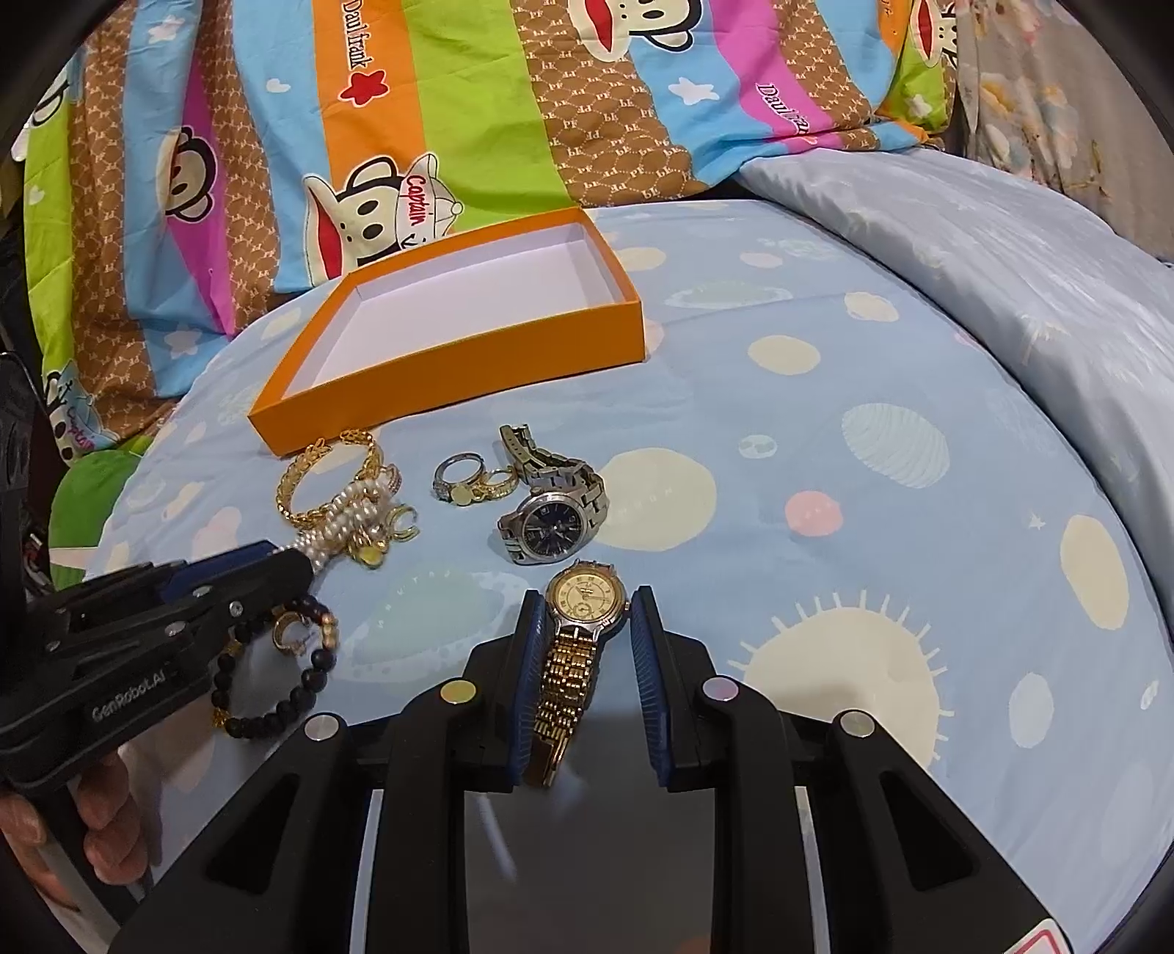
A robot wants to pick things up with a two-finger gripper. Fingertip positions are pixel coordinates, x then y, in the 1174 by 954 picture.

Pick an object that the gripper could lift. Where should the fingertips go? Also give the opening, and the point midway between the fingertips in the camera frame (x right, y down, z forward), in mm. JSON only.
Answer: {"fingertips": [[454, 534], [663, 491]], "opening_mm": 72, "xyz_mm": [-11, 6, 150]}

